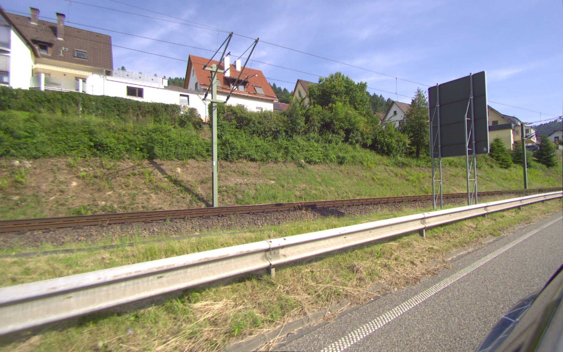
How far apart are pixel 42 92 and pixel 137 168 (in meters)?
8.54

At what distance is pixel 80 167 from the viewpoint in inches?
627

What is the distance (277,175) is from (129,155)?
970cm

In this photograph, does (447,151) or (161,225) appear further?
(447,151)

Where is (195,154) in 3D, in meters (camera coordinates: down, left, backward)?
(-1.26, 5.76, -20.38)

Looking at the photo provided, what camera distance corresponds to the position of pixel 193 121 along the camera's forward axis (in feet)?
77.5

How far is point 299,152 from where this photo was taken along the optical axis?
81.4ft

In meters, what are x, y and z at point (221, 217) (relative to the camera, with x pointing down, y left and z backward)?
(1.57, 2.04, -10.57)

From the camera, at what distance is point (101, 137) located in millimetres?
17463

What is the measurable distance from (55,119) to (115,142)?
3876mm

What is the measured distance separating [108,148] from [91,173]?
2327 millimetres

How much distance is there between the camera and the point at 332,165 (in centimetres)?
2574

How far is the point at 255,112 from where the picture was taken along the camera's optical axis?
24190 mm

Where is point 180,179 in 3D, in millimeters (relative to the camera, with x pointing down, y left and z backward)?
(367, 5863, -17593)

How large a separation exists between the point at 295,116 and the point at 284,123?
3.51ft

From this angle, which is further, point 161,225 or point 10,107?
point 10,107

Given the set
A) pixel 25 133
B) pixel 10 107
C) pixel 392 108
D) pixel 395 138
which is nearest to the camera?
pixel 25 133

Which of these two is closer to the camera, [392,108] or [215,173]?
[215,173]

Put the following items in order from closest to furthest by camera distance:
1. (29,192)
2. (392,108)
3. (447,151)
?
(447,151) < (29,192) < (392,108)

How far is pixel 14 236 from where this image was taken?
747cm

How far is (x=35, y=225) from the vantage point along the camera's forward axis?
327 inches

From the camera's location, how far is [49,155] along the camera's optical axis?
15.8 metres

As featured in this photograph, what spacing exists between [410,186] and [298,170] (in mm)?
11237
